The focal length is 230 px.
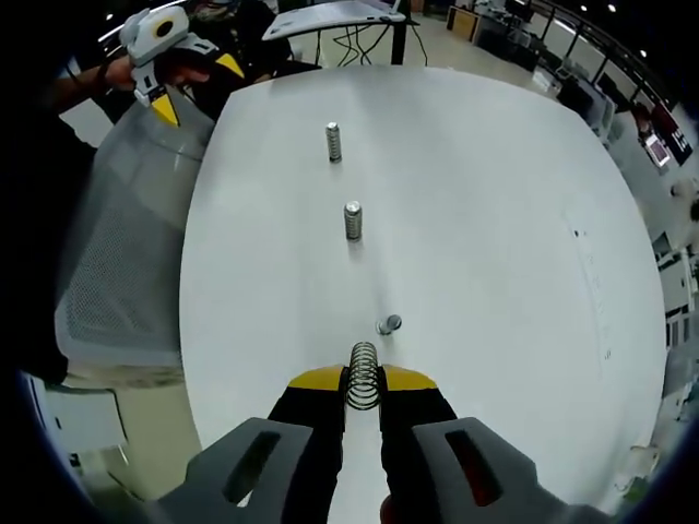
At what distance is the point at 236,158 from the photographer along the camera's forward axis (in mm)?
287

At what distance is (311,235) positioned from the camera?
244mm

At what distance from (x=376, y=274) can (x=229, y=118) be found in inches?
16.11

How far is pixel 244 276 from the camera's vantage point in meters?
0.230

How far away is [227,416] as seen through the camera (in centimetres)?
18.0

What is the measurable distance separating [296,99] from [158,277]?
0.379 metres

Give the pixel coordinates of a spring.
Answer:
[363,368]

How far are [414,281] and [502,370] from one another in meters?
0.143

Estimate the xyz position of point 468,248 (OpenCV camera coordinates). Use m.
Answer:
(0.123, -0.021, 0.239)

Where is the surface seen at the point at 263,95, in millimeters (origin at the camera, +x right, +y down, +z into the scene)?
(-194, -352, 349)

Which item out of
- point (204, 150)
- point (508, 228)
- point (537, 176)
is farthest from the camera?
point (204, 150)

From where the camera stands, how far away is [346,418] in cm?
18.6

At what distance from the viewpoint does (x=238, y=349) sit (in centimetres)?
20.5

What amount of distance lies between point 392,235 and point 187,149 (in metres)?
0.414

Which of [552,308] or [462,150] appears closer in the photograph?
[552,308]

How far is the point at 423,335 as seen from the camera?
0.692 feet

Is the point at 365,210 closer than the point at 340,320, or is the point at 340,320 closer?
the point at 340,320

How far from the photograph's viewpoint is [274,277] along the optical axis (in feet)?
0.752

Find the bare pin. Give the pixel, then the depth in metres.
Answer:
[390, 324], 0.159 metres
